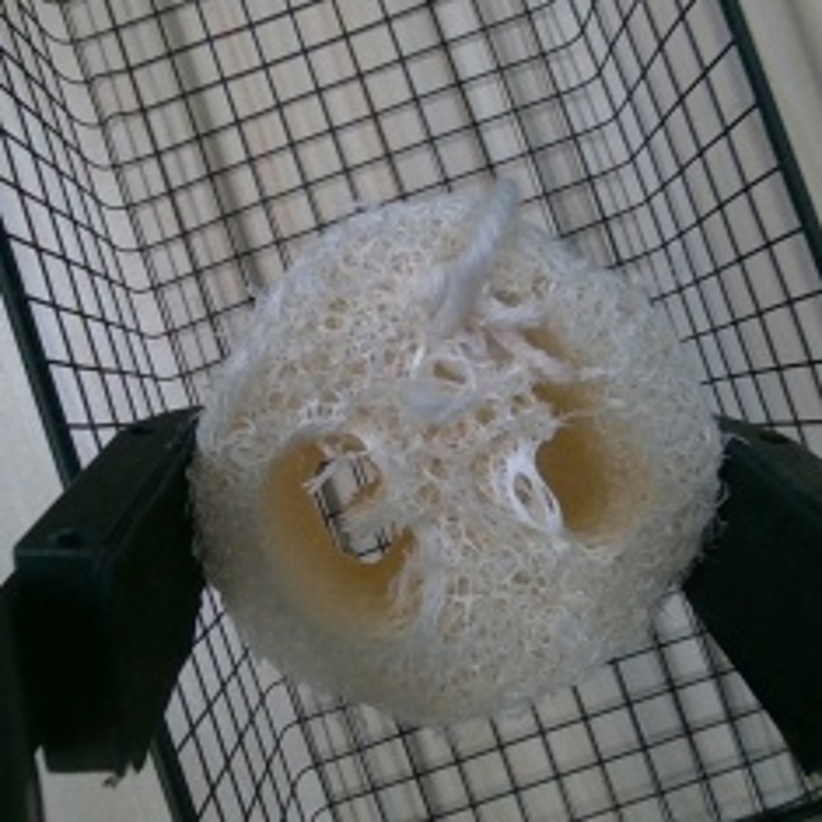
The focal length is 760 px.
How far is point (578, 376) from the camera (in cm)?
7.9
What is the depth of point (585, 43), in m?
0.217
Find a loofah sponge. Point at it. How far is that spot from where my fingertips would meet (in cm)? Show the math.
Where the fingertips would meet: at (429, 446), depth: about 11.2 cm
Loofah sponge: at (459, 365), depth: about 7.8 cm
Forward = object depth - fingertip depth = 7.8 - 11.2 = -3.4 cm
Right of the fingertips: about 0.0 cm
Down from the fingertips: about -1.0 cm
Distance = sqrt(forward^2 + right^2 + down^2) = sqrt((-3.4)^2 + 0.0^2 + (-1.0)^2) = 3.5 cm
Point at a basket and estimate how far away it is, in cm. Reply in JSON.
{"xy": [187, 117], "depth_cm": 22.3}
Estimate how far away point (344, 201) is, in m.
0.220
